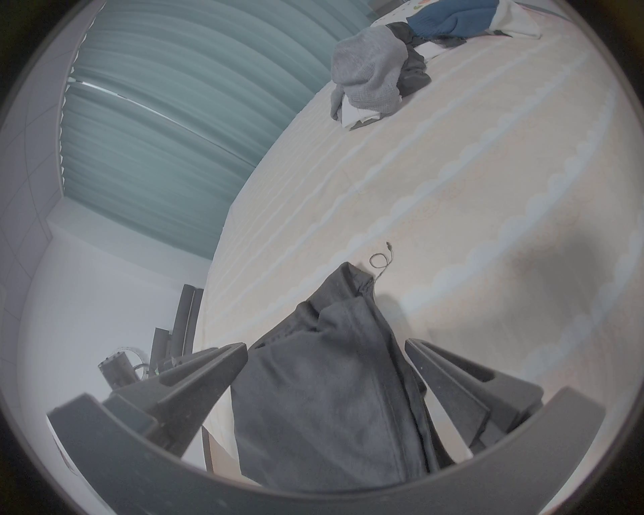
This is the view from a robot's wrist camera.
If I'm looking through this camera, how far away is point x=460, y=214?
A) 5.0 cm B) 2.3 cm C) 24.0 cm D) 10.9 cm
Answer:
D
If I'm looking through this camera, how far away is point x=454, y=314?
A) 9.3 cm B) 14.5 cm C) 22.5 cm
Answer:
A
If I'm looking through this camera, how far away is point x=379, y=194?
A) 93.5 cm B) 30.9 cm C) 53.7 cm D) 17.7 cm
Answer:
D
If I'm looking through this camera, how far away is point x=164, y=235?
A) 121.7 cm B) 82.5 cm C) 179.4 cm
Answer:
C
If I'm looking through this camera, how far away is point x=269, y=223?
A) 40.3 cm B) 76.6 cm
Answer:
A
